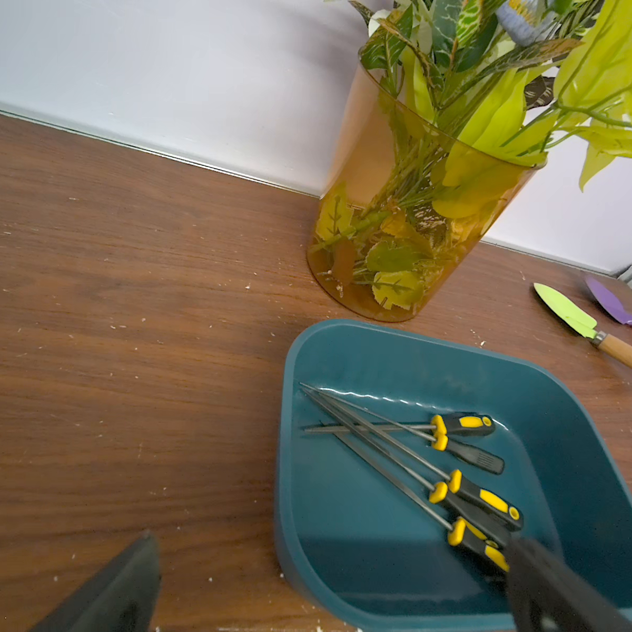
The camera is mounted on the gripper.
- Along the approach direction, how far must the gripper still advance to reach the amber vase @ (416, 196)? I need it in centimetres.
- 23.6 centimetres forward.
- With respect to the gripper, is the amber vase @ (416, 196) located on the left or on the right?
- The answer is right.
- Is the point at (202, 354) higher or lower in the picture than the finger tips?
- The point at (202, 354) is higher in the picture.
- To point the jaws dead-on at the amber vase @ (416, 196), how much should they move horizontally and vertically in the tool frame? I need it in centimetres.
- Move 7.1 centimetres right and 5.8 centimetres up.
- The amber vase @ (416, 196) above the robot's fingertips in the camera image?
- Yes.
